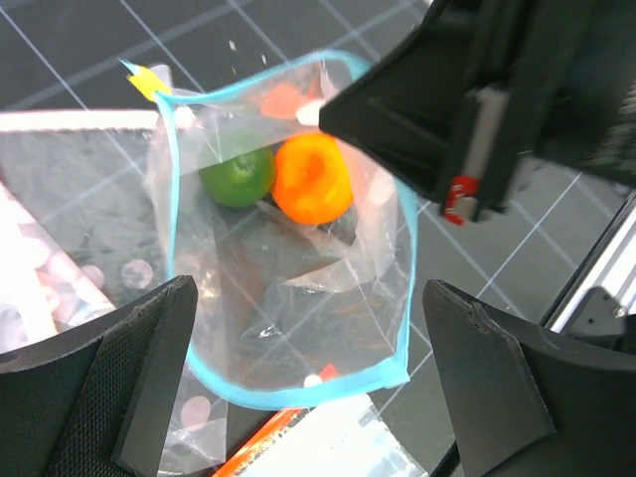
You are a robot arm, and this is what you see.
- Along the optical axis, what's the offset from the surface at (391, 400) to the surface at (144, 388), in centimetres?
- about -25.6 centimeters
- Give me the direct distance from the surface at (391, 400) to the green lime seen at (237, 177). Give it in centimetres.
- about 24.4 centimeters
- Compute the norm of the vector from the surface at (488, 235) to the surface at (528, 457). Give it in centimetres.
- about 39.5 centimeters
